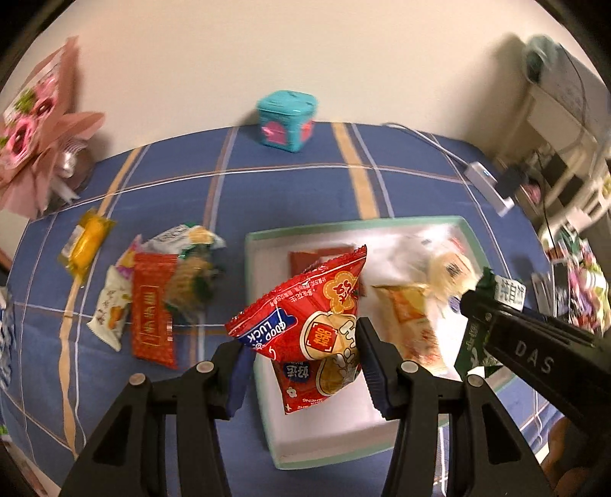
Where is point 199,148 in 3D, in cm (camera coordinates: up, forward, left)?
(20.5, 35.7, 18.9)

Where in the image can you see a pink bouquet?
(34, 126)

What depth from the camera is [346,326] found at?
9.9 centimetres

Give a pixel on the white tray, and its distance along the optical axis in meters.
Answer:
(328, 432), 0.176 meters

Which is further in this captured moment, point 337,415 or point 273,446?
point 337,415

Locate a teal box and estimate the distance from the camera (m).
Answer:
(286, 121), 0.301 m

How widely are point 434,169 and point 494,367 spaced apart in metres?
0.371

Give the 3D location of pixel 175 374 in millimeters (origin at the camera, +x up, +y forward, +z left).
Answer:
(-113, 193, 131)

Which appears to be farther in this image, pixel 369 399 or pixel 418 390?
pixel 369 399

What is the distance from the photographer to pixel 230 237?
269 mm

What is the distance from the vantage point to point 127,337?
203 mm

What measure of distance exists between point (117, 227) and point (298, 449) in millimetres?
375

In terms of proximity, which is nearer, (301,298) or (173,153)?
(301,298)

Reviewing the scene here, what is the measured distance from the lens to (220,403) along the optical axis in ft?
0.204

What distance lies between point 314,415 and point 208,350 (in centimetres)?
12.0

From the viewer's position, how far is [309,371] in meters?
0.096

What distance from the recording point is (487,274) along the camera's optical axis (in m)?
0.126

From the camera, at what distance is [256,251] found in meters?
0.255

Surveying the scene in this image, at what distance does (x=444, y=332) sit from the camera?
0.736 ft

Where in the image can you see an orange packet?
(412,317)

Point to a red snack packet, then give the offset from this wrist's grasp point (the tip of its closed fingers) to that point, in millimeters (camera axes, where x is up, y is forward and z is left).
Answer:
(306, 314), offset (14, -35, -1)

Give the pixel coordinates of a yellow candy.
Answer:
(88, 241)

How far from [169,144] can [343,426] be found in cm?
53.1
